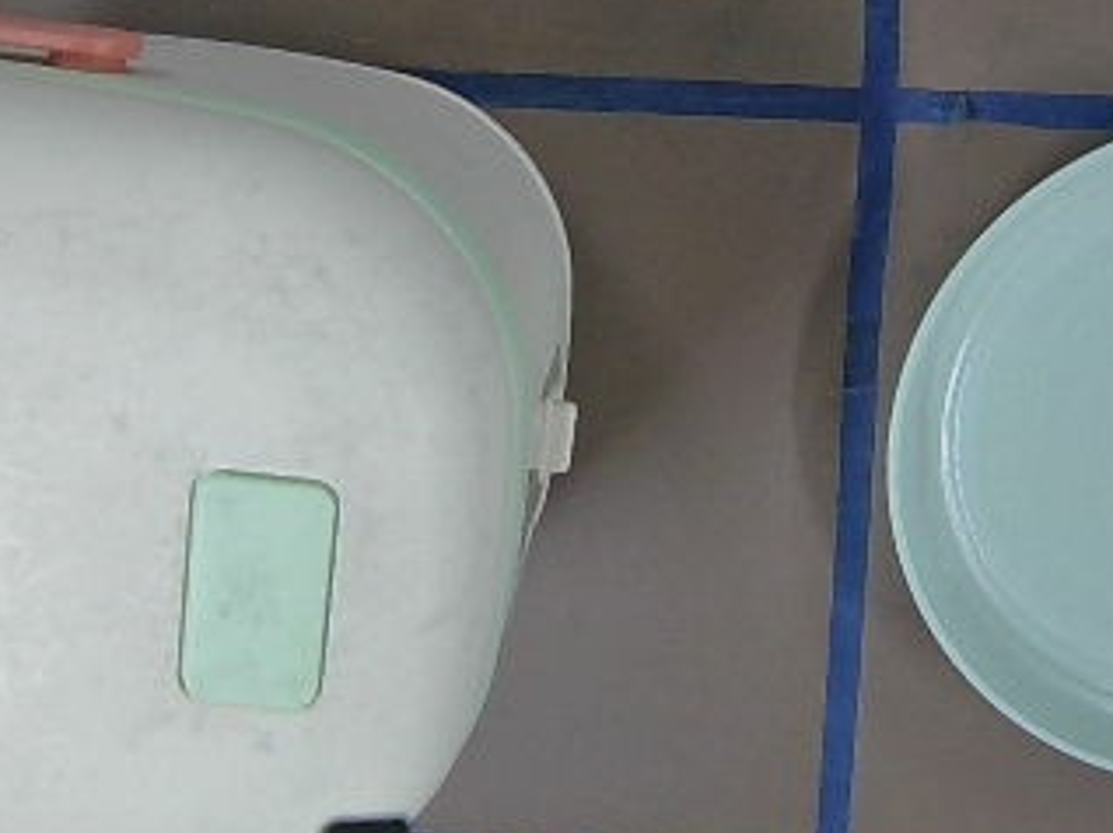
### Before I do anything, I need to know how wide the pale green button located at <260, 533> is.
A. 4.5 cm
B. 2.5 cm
B

